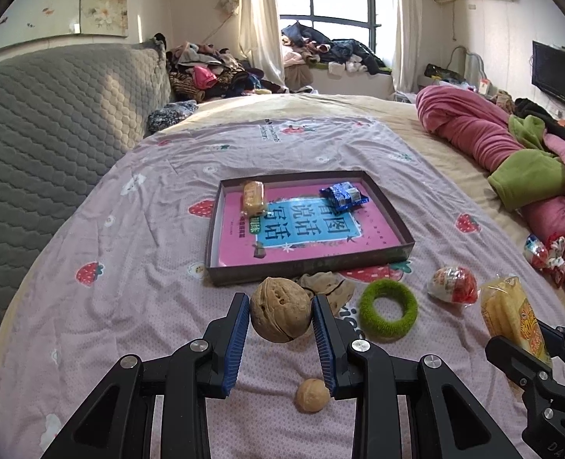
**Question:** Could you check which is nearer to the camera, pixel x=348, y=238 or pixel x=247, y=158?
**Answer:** Pixel x=348, y=238 is in front.

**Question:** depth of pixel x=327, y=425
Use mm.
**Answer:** 167 mm or so.

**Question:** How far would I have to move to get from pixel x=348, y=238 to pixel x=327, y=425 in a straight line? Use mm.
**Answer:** It's about 275 mm.

